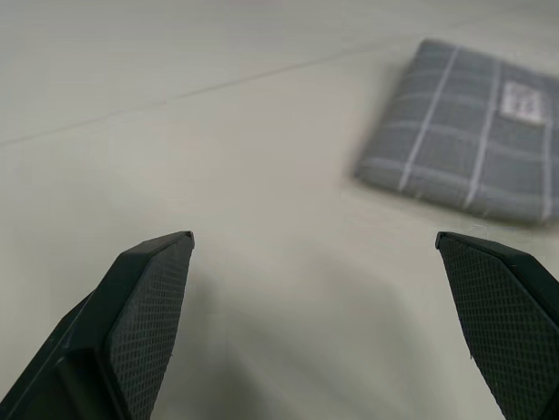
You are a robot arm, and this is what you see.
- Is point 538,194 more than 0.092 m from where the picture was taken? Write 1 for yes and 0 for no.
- 1
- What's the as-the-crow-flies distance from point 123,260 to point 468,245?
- About 0.081 m.
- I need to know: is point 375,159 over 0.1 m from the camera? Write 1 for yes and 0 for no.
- 1
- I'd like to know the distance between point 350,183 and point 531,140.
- About 0.132 m.
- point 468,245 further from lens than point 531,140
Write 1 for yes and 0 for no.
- 0
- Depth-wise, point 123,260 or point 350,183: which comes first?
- Point 123,260.
